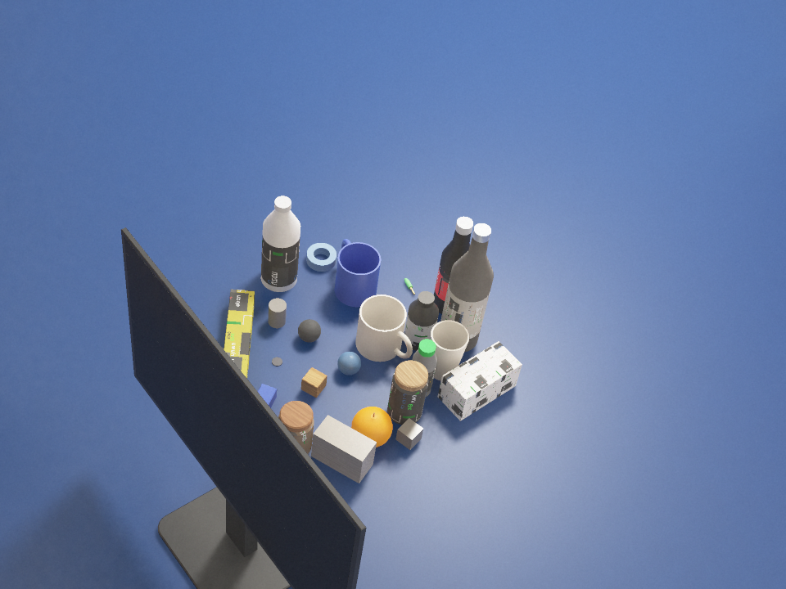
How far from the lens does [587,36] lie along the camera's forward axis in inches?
120.25

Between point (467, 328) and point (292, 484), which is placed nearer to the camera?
point (292, 484)

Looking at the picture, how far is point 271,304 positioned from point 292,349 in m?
0.092

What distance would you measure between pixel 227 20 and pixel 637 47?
958 mm

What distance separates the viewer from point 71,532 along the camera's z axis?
2.109 metres

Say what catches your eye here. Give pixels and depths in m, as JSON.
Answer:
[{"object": "monitor", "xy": [234, 457], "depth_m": 1.882}, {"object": "cylinder", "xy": [277, 312], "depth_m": 2.380}]

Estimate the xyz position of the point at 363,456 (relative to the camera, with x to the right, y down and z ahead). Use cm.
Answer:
(-5.0, 27.1, 217.4)

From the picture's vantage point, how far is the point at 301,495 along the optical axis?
1.714m

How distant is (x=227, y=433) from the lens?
73.33 inches

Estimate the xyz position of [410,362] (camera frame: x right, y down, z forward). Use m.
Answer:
(0.030, 0.118, 2.245)

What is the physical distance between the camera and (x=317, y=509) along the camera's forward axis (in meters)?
1.688

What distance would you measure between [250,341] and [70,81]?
0.819m

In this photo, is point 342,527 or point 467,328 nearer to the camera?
point 342,527

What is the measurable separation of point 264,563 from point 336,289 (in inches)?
22.99

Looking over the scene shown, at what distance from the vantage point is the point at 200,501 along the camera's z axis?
2.157 metres

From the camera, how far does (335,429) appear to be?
220.3 centimetres

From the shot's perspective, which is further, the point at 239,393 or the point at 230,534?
the point at 230,534

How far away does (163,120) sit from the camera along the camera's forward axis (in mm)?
2733
